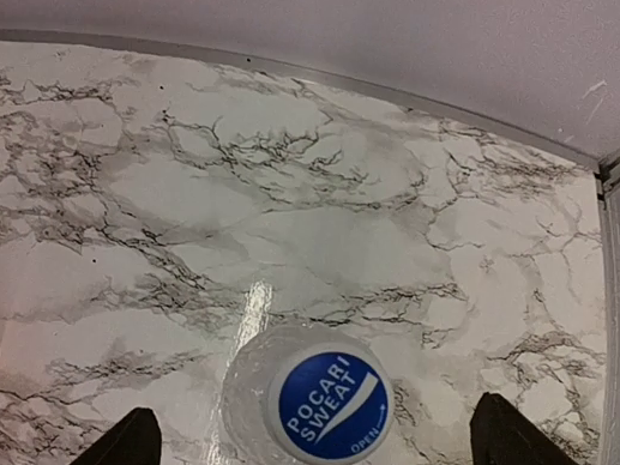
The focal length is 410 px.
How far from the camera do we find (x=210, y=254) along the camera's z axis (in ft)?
1.033

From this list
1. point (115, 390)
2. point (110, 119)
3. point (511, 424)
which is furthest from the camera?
point (110, 119)

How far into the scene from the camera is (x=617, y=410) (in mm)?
304

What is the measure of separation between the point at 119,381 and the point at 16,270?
13.4 cm

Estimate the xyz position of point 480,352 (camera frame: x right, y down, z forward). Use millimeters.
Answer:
(139, 99, 309)

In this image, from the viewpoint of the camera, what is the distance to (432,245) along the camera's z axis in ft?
1.115

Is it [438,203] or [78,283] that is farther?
[438,203]

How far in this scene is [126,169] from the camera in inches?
13.15

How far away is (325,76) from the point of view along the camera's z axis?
397mm

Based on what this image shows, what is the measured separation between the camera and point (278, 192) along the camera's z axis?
13.44 inches

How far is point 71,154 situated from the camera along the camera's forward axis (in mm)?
333

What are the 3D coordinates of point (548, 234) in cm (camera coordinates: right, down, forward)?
(23.3, 0.3, 35.9)

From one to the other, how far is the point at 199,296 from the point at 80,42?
1.083 feet

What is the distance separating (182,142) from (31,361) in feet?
0.746

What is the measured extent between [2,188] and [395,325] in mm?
370

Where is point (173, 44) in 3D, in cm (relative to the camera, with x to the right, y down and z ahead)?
(-14.7, -20.1, 39.7)

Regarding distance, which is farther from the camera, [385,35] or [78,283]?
[385,35]

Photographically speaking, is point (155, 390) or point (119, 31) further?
point (119, 31)

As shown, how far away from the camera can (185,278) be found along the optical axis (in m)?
0.305

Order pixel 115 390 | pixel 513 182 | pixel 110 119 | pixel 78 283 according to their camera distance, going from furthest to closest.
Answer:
pixel 513 182, pixel 110 119, pixel 78 283, pixel 115 390

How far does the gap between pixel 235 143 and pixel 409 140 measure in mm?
162

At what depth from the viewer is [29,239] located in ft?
0.980

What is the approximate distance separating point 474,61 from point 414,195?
147 mm
